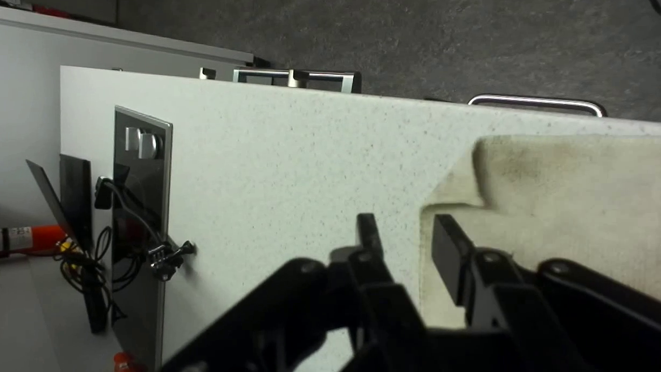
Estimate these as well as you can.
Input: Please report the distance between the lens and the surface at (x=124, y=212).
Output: 831 mm.
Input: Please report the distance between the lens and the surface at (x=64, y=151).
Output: 1405 mm.
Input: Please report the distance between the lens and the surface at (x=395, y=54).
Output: 1511 mm.
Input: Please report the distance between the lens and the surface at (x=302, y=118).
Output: 379 mm.
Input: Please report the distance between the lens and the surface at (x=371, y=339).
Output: 89 mm.
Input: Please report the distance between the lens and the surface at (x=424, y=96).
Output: 1417 mm.
